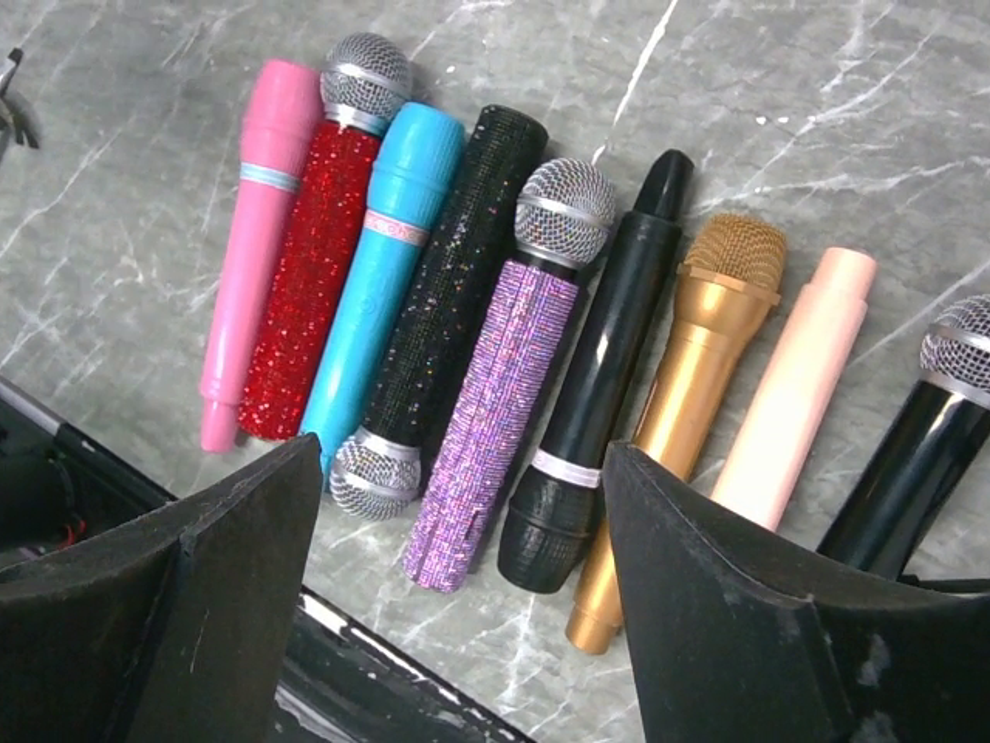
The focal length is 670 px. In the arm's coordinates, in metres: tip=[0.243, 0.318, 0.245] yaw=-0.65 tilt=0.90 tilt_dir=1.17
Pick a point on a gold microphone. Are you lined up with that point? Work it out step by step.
Gold microphone: pixel (730, 271)
Spot straight below the gripper: (594, 403)
Error right in the picture ≈ 0.065 m
Error up in the picture ≈ 0.062 m
Picture right, in the arm's axes = (cos(yaw), sin(yaw)) = (cos(-0.65), sin(-0.65)) = (0.796, -0.605)
Picture up, in the arm's axes = (-sin(yaw), cos(yaw)) = (0.605, 0.796)
Move = error right * picture right + error up * picture up = 0.065 * (0.796, -0.605) + 0.062 * (0.605, 0.796) = (0.089, 0.010) m
Target = tip + move = (0.243, 0.318) + (0.089, 0.010) = (0.332, 0.328) m
Distance to move = sqrt(0.089^2 + 0.010^2) = 0.090 m
Lined up (within 0.02 m)? 0.090 >= 0.02, so no
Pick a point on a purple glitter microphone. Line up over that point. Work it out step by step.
Purple glitter microphone: pixel (566, 200)
Spot straight below the gripper: (594, 403)
Error right in the picture ≈ -0.010 m
Error up in the picture ≈ 0.099 m
Picture right, in the arm's axes = (cos(yaw), sin(yaw)) = (cos(-0.65), sin(-0.65)) = (0.796, -0.605)
Picture up, in the arm's axes = (-sin(yaw), cos(yaw)) = (0.605, 0.796)
Move = error right * picture right + error up * picture up = -0.010 * (0.796, -0.605) + 0.099 * (0.605, 0.796) = (0.052, 0.085) m
Target = tip + move = (0.243, 0.318) + (0.052, 0.085) = (0.295, 0.403) m
Distance to move = sqrt(0.052^2 + 0.085^2) = 0.100 m
Lined up already (within 0.02 m)? 0.100 >= 0.02, so no
